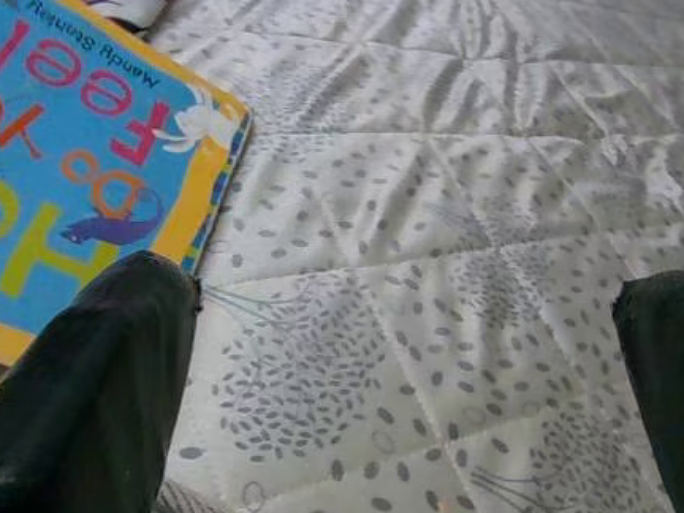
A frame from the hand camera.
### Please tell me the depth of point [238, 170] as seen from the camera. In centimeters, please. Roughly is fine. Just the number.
35

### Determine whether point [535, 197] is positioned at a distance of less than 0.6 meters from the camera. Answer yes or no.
Yes.

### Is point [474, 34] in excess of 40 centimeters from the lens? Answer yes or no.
Yes.

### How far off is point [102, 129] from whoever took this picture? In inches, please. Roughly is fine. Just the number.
12

